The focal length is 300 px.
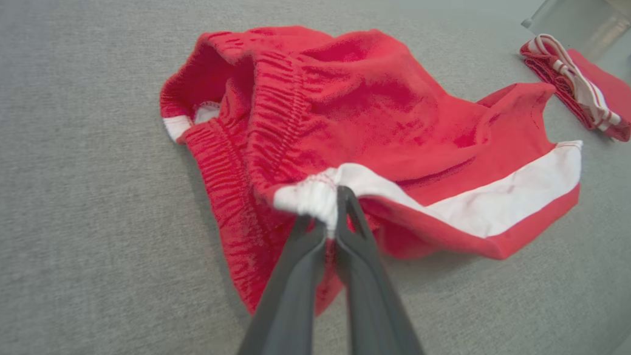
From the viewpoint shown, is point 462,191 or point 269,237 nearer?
point 269,237

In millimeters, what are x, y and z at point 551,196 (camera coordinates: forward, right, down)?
(208, 172, 14)

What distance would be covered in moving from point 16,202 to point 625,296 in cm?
45.1

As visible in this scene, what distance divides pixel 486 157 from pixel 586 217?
157 mm

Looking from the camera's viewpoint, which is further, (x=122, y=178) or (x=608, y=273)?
(x=608, y=273)

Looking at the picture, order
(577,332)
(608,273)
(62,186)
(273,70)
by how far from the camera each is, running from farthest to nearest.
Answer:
(608,273) > (577,332) > (62,186) > (273,70)

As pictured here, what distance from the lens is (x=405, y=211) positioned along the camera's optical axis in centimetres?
12.3

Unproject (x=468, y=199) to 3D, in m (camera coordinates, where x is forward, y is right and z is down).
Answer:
(0.188, 0.098, 0.014)

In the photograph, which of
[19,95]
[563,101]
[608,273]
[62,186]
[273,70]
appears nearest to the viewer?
[273,70]

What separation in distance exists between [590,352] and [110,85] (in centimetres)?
39.6

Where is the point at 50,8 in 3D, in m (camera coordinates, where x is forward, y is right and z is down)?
(0.220, -0.205, -0.130)

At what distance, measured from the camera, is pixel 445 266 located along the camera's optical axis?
0.636ft

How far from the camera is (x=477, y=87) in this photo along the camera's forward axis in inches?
12.66

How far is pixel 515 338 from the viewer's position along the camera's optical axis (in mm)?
190

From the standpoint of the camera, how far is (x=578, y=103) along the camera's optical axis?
0.36 m

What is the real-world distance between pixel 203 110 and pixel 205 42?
0.05 metres

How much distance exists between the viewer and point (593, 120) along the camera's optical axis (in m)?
0.35

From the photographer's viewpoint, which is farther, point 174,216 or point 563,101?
point 563,101

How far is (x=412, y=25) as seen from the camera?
1.212 feet

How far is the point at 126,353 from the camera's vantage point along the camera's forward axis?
12.7 cm

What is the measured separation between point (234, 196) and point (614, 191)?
40.5 centimetres

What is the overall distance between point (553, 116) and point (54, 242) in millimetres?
470

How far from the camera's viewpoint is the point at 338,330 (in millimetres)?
157
